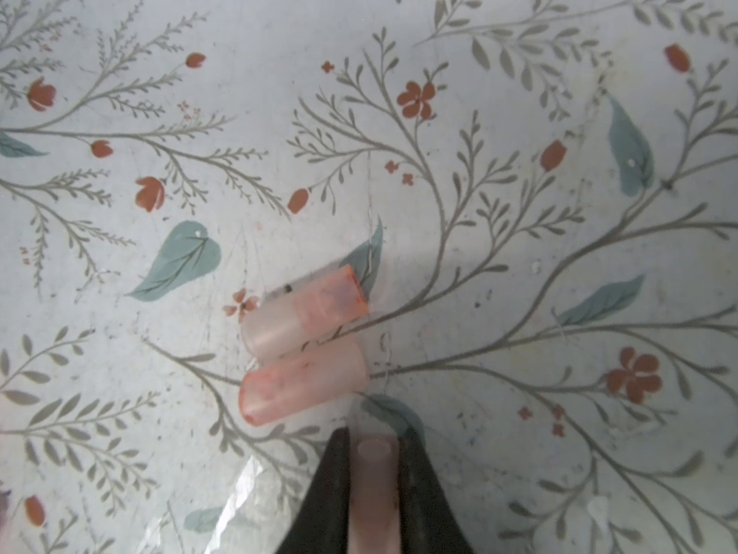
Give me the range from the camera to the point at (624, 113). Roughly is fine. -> About 97 millimetres
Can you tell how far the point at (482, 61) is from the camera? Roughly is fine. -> About 102 millimetres
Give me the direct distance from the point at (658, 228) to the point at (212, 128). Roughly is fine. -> About 150 millimetres
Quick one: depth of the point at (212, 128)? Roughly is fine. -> About 109 millimetres
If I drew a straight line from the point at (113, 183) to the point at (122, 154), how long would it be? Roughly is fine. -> About 10 millimetres
